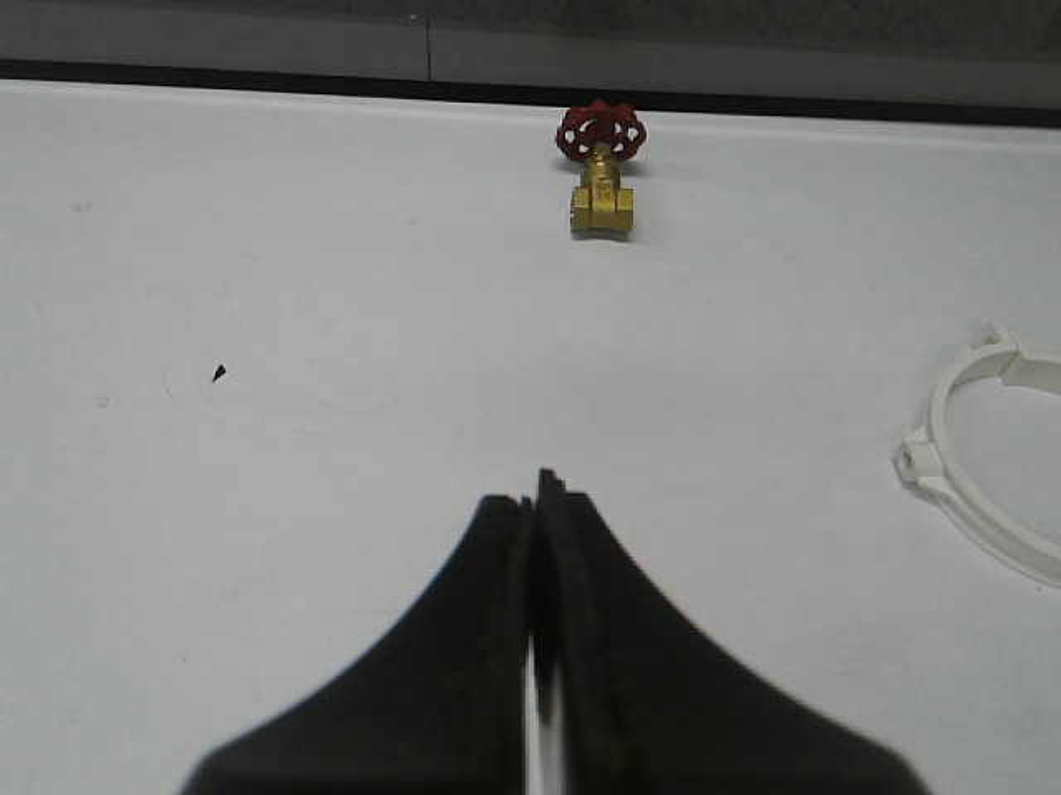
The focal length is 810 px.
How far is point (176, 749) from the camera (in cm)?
28.9
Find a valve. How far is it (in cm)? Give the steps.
Position in the image: (602, 133)
Edge pixels: (597, 230), (602, 101)
Apparent span = √((602 − 597)² + (230 − 101)²) = 129 px
Physical span ≈ 7.3 cm
Distance = focal length × physical span / apparent span = 810 × 7.3 / 129 = 45.8 cm
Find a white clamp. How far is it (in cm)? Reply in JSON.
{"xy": [925, 462], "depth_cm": 36.0}
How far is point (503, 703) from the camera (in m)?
0.07
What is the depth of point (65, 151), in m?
0.49
